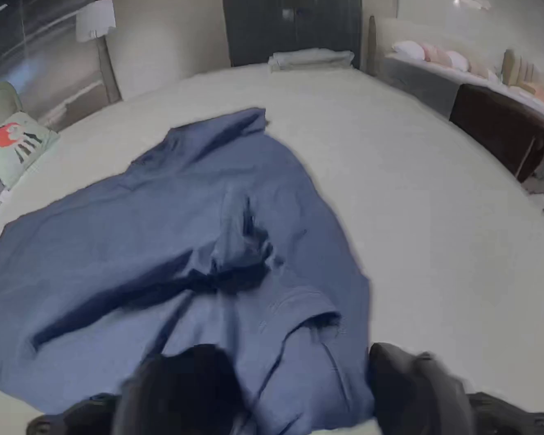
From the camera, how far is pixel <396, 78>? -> 69.5 in
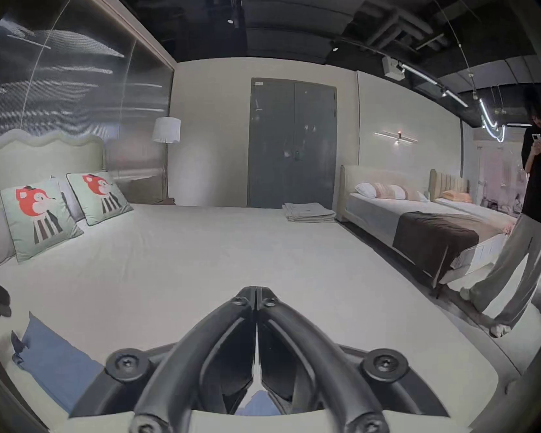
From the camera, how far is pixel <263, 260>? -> 24.3 in
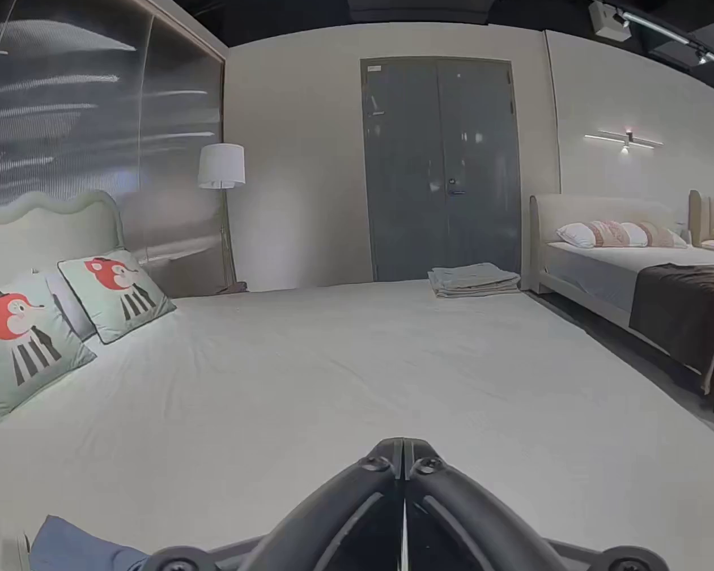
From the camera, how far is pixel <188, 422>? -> 18.9 in
